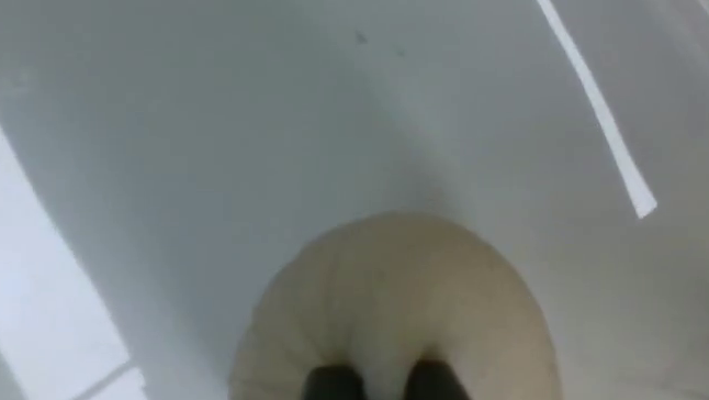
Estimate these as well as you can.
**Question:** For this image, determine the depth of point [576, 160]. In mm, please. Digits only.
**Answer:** 157

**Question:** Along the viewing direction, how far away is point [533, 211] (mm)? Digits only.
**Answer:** 161

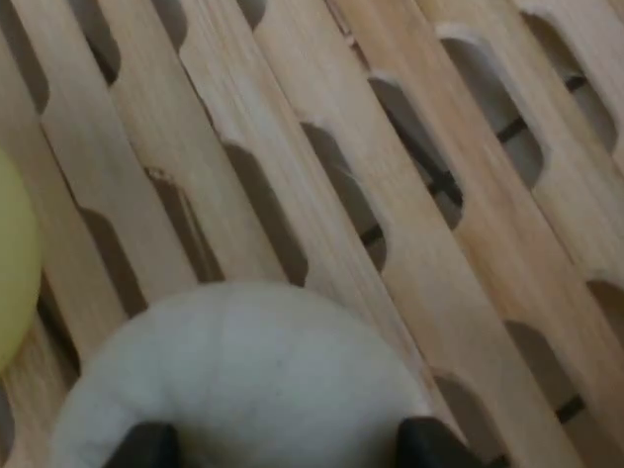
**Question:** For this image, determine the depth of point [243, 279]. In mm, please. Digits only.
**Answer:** 161

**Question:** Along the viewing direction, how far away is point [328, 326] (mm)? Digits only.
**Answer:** 120

